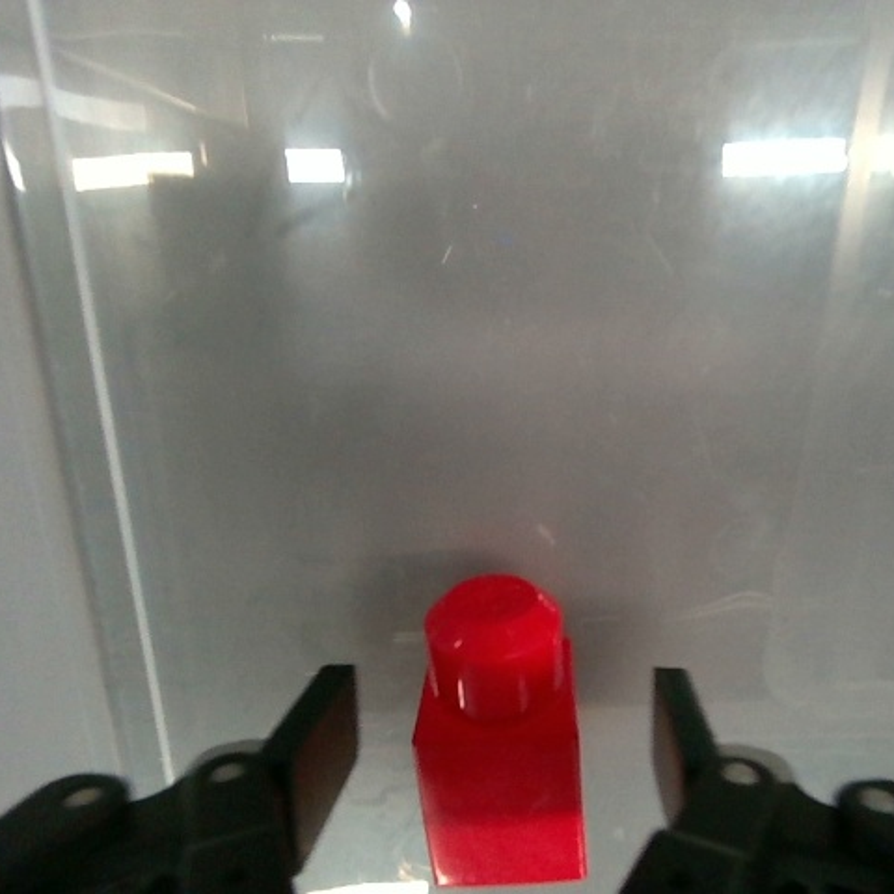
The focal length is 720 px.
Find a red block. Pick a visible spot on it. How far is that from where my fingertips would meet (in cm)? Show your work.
Where the fingertips would meet: at (502, 727), depth ≈ 16.4 cm
Red block: at (498, 727), depth ≈ 13.1 cm
Forward = object depth − fingertip depth = 13.1 − 16.4 = -3.3 cm
Right of the fingertips ≈ 0.1 cm
Down from the fingertips ≈ -1.3 cm
Distance = √(forward² + right² + down²) = √((-3.3)² + 0.1² + (-1.3)²) = 3.5 cm
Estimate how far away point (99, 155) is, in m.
0.128
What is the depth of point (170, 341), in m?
0.140
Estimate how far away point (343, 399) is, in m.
0.144
